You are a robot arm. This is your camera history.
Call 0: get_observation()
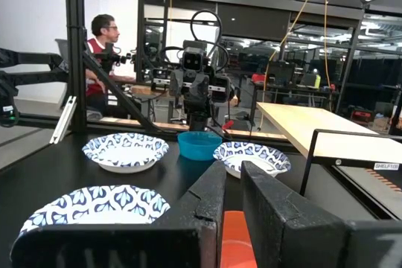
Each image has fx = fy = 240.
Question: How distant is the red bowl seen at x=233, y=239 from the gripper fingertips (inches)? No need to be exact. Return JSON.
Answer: {"result_in": 10}

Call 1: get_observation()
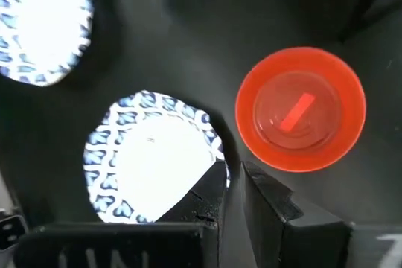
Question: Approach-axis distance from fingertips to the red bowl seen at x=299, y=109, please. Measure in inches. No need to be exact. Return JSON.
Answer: {"result_in": 6}

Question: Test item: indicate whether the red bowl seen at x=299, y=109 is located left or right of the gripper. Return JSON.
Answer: {"result": "right"}

